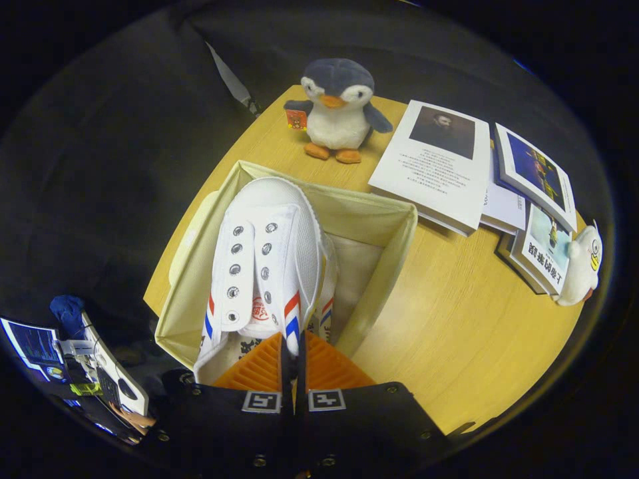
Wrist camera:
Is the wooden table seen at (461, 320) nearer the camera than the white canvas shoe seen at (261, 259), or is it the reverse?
the white canvas shoe
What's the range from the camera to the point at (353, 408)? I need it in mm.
52 millimetres
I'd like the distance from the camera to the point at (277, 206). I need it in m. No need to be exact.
0.15 metres
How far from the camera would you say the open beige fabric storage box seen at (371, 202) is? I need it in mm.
188 millimetres
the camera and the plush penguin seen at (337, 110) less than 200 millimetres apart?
no
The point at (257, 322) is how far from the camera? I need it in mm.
131 millimetres
